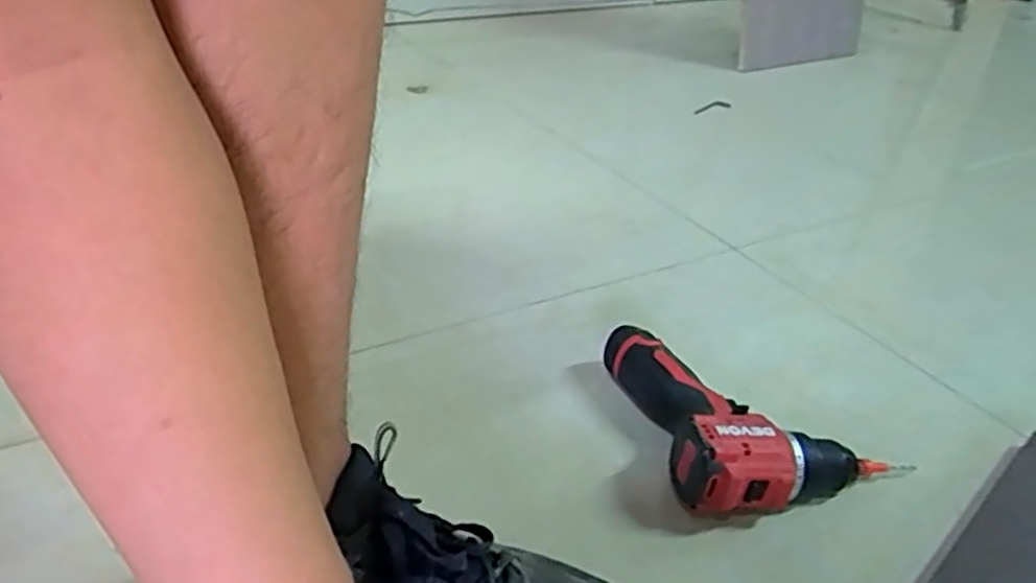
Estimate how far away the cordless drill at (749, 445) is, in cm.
60.3
